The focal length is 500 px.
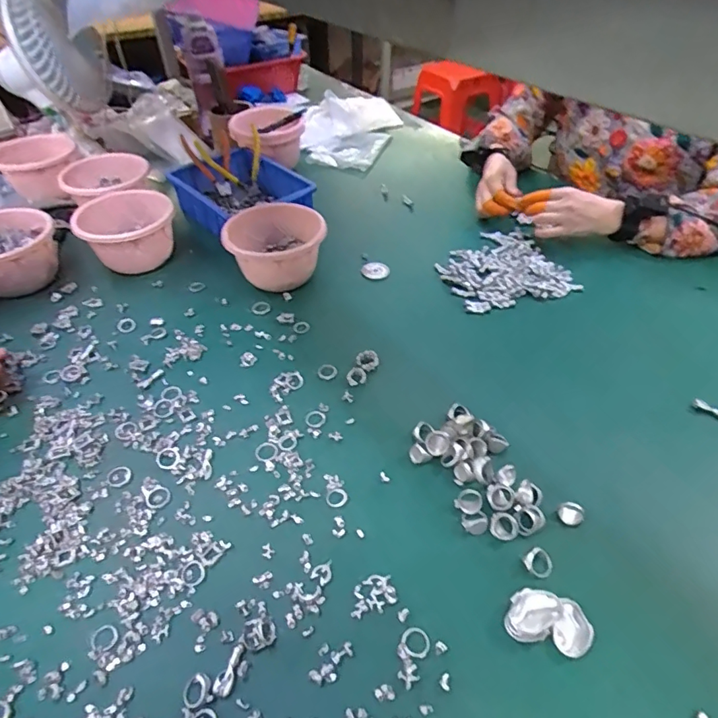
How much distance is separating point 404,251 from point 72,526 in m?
0.60

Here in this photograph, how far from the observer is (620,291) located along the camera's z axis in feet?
2.44

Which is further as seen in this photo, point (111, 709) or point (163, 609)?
point (163, 609)

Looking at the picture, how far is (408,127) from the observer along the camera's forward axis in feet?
3.85

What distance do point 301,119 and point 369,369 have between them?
2.007 ft

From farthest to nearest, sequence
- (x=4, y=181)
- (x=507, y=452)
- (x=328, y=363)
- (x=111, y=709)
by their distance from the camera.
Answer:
(x=4, y=181) → (x=328, y=363) → (x=507, y=452) → (x=111, y=709)

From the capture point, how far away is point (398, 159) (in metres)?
1.06

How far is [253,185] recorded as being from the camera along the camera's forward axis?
2.970 ft

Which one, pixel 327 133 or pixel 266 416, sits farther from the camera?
pixel 327 133

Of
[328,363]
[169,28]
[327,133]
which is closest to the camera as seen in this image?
[328,363]

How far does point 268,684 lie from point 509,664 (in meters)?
0.20

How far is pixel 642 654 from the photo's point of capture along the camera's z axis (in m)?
0.41

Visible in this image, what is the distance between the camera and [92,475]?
53.9cm

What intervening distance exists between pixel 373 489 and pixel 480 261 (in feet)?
1.43

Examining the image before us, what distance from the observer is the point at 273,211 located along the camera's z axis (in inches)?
29.62

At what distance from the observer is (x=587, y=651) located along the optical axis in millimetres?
410

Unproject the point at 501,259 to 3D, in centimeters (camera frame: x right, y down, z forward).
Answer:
(22.6, -15.8, 79.4)

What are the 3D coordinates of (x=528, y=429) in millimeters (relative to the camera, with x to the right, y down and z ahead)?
(196, 82, 579)

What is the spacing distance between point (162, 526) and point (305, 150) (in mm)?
823

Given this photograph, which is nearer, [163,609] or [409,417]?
[163,609]

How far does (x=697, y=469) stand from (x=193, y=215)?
2.702 feet

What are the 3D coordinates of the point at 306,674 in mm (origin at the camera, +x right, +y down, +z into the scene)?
(-43, 256, 407)

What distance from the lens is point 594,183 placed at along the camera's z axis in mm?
949
